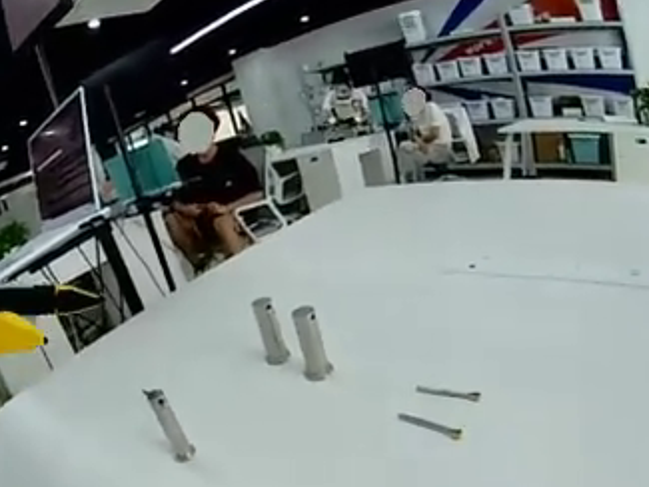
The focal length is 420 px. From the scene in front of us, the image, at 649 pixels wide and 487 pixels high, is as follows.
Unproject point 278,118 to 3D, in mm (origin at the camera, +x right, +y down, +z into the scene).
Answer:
(-590, -1790, 5810)

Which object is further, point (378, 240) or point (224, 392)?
point (378, 240)

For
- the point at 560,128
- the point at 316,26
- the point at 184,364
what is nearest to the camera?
the point at 184,364

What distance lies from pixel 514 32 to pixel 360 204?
4.667 meters

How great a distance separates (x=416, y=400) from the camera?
30.8 centimetres

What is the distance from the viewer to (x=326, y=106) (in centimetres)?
488.7

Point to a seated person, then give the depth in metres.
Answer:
(218, 180), 2.321 metres

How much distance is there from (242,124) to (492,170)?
3.427 meters

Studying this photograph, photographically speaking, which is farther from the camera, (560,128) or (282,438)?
(560,128)

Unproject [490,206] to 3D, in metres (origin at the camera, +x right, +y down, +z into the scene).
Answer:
(0.332, -0.086, 0.805)

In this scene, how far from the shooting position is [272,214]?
2585mm

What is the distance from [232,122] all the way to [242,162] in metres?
3.739

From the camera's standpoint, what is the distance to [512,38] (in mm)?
4330

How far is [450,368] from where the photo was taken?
33.8 cm

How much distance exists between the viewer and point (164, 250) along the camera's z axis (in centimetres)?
215.6

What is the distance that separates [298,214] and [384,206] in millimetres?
2888

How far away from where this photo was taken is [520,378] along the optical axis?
0.304 metres

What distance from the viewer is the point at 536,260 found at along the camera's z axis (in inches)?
20.34
